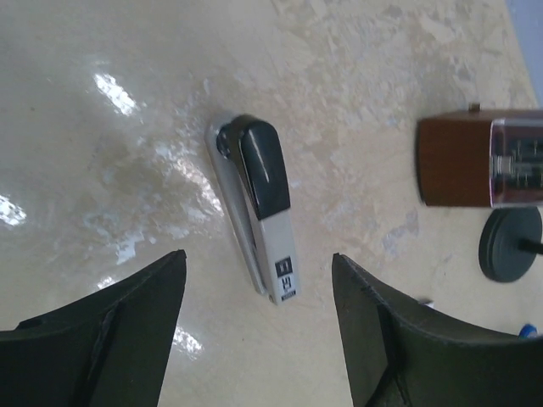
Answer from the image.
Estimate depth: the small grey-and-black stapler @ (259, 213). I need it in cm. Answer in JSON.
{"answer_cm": 21.5}
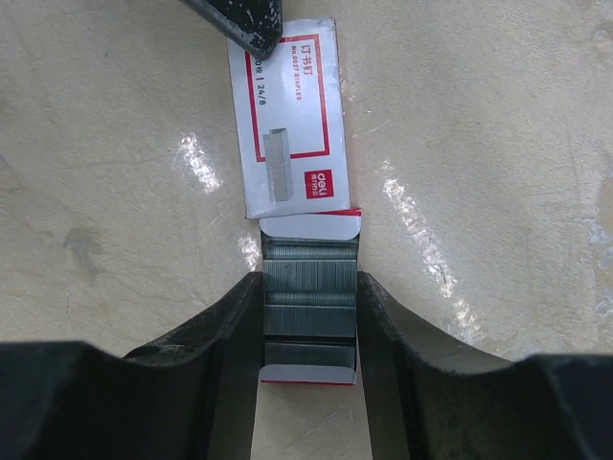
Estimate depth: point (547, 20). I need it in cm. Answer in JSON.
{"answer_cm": 13.9}
